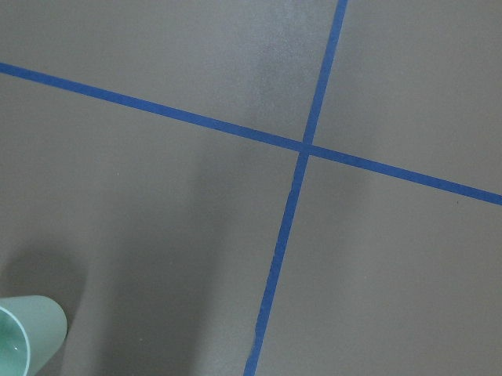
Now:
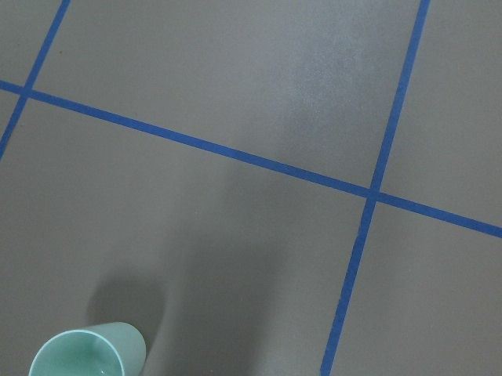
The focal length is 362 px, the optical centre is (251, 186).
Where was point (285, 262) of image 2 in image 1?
[217, 221]
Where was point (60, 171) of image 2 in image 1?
out of view
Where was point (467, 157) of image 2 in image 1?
[398, 108]
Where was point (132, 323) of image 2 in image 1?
[51, 296]
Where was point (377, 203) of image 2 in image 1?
[310, 156]
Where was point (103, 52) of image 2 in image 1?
out of view
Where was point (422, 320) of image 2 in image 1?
[355, 272]
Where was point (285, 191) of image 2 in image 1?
[215, 147]
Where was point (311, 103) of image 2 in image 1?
[241, 54]
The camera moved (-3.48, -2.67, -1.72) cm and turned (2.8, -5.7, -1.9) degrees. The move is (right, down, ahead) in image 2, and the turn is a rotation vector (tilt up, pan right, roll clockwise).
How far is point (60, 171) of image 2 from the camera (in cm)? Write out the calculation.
Match in image 1: out of view, so can't triangulate
Depth ≈ 39.5 cm
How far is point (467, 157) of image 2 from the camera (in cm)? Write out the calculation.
Match in image 1: (398, 108)
Lens distortion: small
Without the rotation = (398, 108) rotated by (-2.8, 5.7, 1.9) degrees = (443, 129)
Disparity in y = 129 − 157 = -28 px
Pixels from centre = 129 − 186 = -57 px
Depth = (focal length × move down − pixels from centre × move ahead) ÷ disparity = (362 × (-2.67) − (-57) × (-1.72)) ÷ (-28) = (-966.54 − 98.04) ÷ (-28) = -1064.58 ÷ (-28) = 38.0 cm
